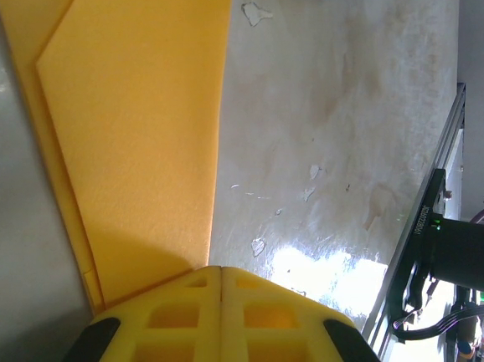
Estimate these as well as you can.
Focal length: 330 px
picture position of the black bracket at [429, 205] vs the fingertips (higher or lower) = Higher
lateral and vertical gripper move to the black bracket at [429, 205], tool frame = Right: 21.6 centimetres, then down: 11.4 centimetres
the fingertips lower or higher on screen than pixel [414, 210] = Lower
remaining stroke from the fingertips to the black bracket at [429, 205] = 21.7 centimetres
